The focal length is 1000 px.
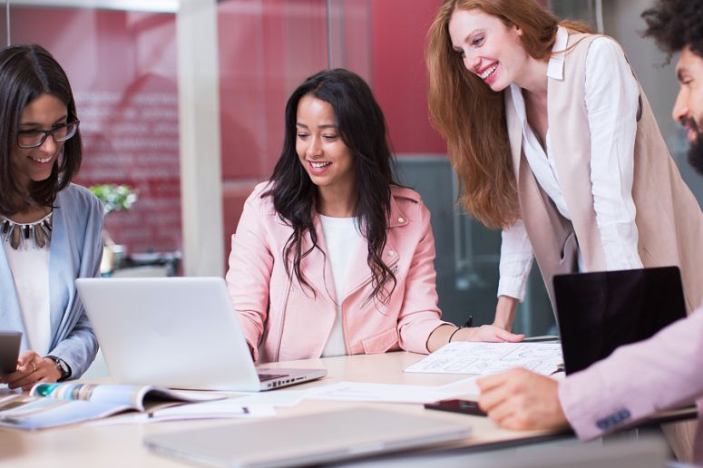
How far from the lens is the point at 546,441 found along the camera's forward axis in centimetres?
152

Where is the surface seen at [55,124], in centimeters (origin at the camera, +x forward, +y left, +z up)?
(254, 74, 27)

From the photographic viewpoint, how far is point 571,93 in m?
2.72

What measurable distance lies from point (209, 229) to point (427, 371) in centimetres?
350

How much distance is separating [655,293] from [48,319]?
1.54 m

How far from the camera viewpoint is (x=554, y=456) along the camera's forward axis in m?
1.22

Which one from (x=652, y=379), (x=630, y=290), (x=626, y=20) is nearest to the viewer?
(x=652, y=379)

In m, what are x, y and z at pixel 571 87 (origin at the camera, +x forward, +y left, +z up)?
(2.72, -0.60, 0.40)

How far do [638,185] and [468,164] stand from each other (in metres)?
0.55

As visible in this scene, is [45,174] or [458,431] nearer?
[458,431]

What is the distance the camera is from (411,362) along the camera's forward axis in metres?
2.44

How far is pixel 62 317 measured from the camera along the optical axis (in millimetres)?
2581

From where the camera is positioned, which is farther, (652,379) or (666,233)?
(666,233)

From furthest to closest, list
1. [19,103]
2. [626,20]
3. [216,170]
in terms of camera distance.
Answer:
[216,170] → [626,20] → [19,103]

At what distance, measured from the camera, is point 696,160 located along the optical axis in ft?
5.33

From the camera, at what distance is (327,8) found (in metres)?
5.63

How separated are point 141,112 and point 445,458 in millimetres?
4560

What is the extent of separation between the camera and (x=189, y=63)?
223 inches

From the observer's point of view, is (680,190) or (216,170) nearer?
(680,190)

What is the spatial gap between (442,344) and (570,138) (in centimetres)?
67

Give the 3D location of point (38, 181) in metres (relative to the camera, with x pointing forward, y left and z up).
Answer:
(2.64, 0.82, 0.14)

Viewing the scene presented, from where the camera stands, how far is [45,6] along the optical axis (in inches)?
201

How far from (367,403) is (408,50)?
389 centimetres
